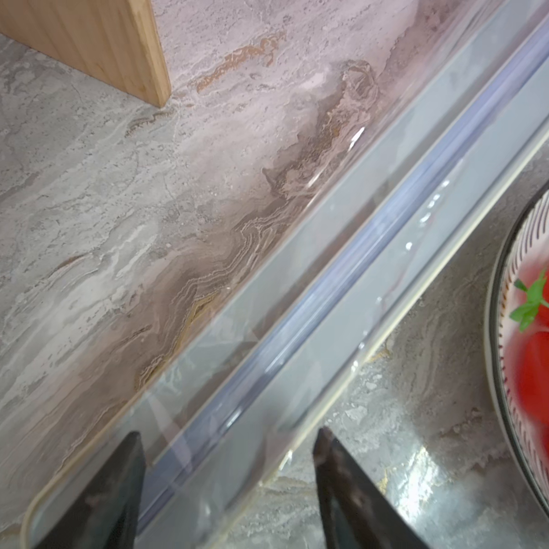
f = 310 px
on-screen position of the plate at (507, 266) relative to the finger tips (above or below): above
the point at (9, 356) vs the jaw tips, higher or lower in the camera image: higher
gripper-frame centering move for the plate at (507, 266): 12.1 centimeters to the right and 2.9 centimeters up
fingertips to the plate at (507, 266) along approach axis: 5.9 centimeters
